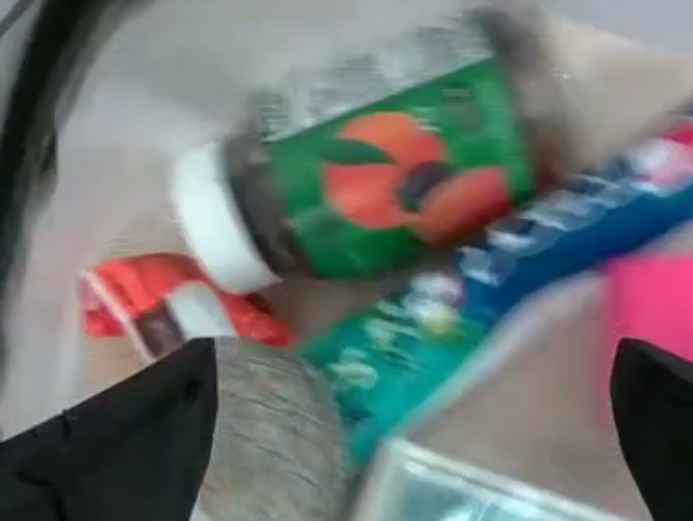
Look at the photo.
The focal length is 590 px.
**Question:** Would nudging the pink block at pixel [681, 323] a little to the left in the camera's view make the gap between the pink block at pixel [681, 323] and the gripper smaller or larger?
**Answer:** smaller

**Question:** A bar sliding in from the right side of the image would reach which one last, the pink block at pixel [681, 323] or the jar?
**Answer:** the jar

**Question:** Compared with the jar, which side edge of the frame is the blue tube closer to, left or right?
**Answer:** right

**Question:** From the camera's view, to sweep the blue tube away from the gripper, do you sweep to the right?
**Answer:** yes

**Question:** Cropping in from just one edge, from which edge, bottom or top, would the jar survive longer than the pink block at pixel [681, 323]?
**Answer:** bottom

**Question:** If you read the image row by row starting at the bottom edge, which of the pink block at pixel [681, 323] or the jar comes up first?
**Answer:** the pink block

